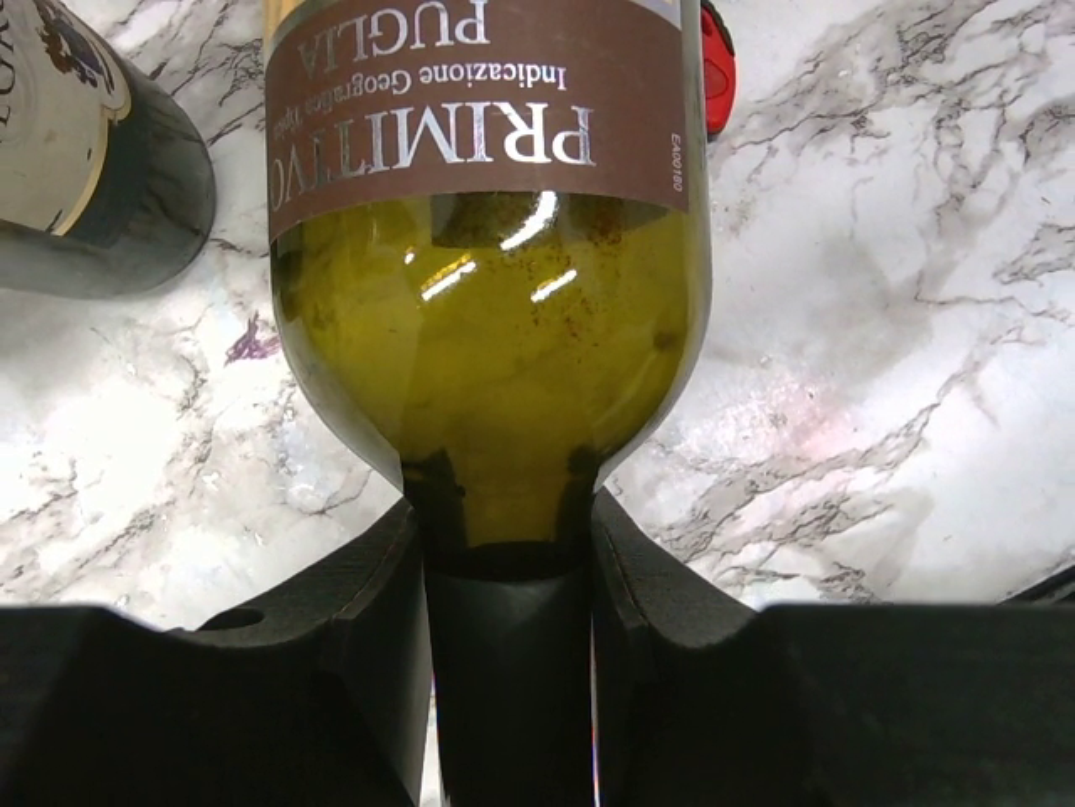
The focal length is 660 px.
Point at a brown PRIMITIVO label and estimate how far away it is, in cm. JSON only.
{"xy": [449, 96], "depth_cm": 7.9}
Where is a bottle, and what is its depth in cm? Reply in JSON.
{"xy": [106, 168], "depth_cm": 15.5}
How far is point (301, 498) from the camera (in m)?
0.229
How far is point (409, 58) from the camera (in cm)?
7.9
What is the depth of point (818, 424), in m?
0.241
